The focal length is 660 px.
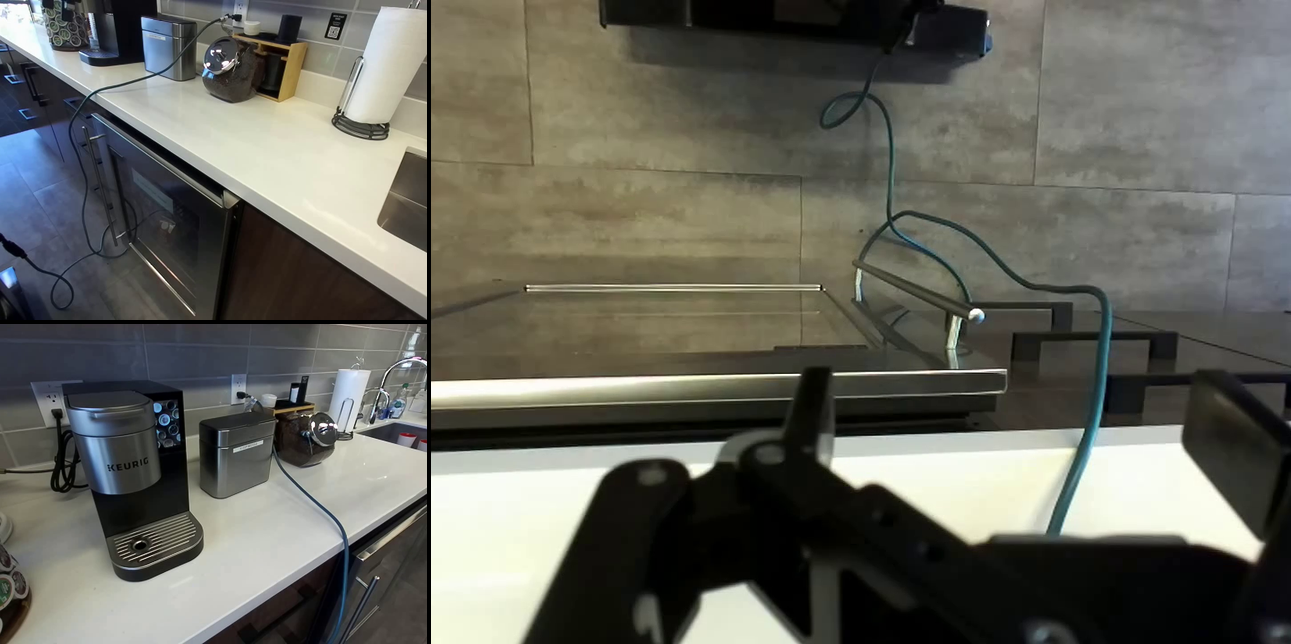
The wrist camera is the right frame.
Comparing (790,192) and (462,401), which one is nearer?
(462,401)

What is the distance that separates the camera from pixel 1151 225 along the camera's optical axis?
5.235 ft

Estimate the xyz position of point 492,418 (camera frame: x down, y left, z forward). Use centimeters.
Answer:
(5.6, 21.3, 38.9)

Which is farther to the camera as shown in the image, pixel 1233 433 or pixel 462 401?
pixel 462 401

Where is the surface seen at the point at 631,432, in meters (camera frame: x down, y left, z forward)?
(0.068, 0.141, 0.409)

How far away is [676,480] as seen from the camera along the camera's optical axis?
10.8 cm

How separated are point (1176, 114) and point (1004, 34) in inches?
18.43

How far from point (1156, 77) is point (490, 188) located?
1503 millimetres

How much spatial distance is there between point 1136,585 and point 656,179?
1.446 m

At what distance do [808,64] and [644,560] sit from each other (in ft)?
4.762

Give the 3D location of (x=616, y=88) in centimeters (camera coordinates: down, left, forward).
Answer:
(-48.3, 50.4, 137.4)

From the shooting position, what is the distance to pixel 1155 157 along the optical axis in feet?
5.167

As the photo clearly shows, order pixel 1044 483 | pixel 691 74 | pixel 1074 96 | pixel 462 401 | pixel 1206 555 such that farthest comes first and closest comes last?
pixel 1074 96 → pixel 691 74 → pixel 1044 483 → pixel 462 401 → pixel 1206 555

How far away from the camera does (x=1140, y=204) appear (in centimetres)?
158.7

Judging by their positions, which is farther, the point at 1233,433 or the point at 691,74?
the point at 691,74

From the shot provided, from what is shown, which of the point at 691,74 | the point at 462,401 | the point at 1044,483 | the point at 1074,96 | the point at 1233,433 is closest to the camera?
the point at 1233,433

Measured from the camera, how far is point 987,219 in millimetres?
1534

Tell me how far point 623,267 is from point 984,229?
0.811 meters

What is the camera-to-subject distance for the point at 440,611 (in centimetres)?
38.3

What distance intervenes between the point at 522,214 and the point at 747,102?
521mm

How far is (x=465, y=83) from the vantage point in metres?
1.333

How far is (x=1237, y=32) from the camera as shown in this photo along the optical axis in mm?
1553

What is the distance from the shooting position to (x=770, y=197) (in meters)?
1.450
